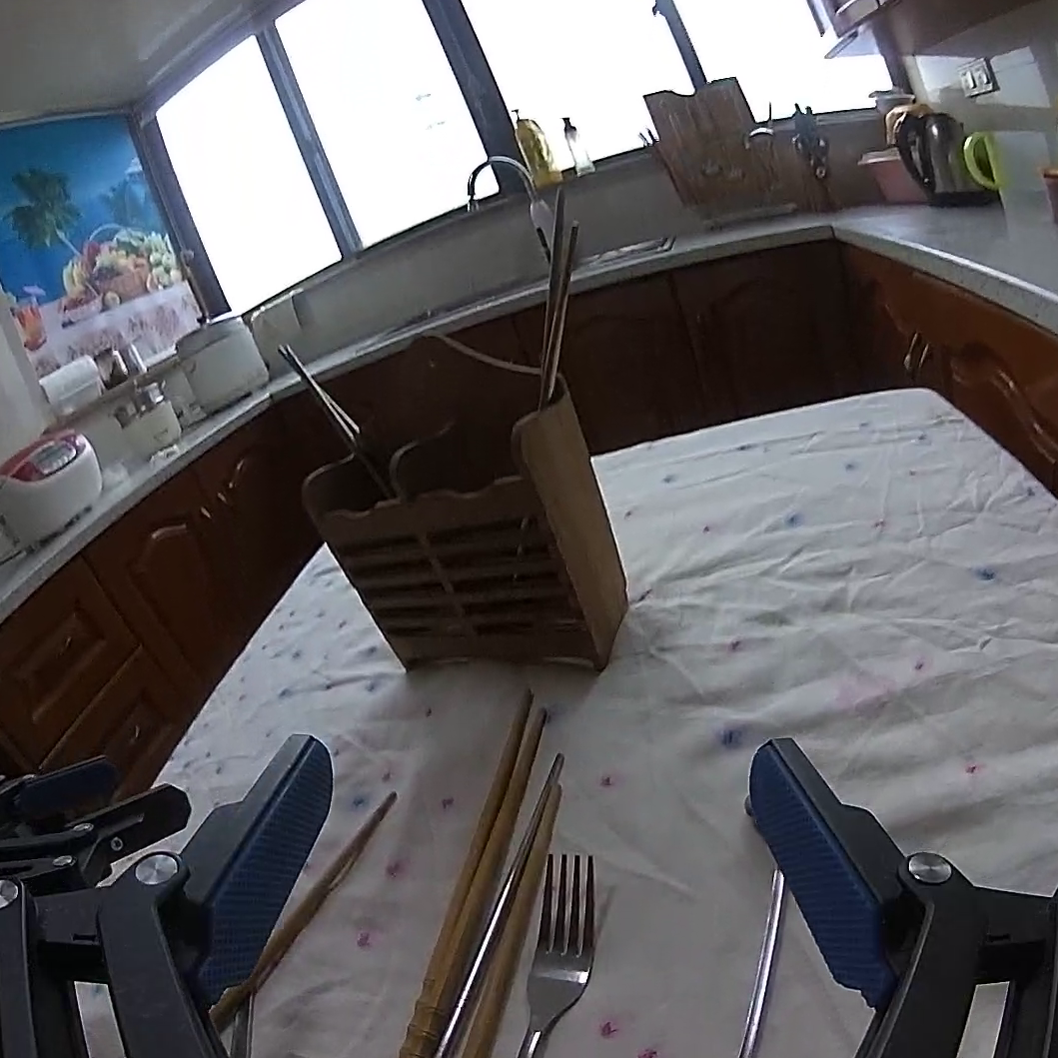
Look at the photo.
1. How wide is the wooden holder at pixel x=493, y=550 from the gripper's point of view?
approx. 6.0 inches
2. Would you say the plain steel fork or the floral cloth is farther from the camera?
the floral cloth
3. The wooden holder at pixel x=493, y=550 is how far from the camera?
approx. 12.0 inches
